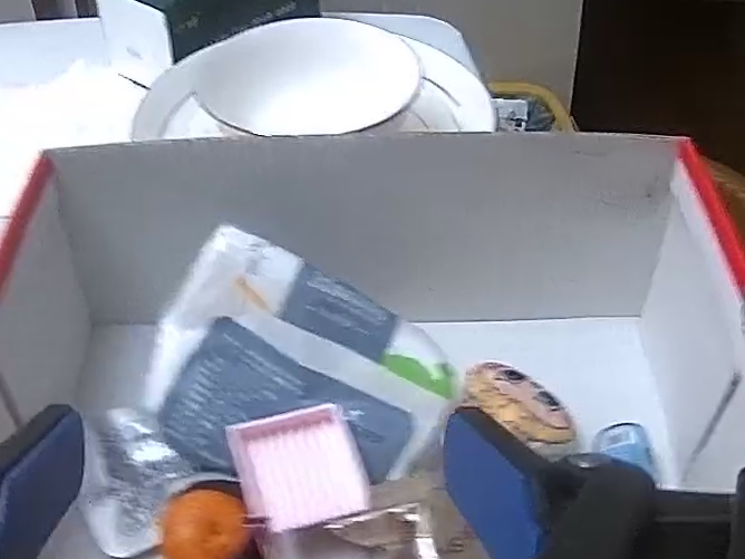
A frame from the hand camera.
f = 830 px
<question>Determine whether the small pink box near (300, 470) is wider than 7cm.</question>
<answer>Nope.</answer>
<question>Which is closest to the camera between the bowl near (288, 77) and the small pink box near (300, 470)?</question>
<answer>The small pink box.</answer>
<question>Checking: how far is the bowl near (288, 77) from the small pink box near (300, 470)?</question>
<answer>Approximately 8.8in.</answer>
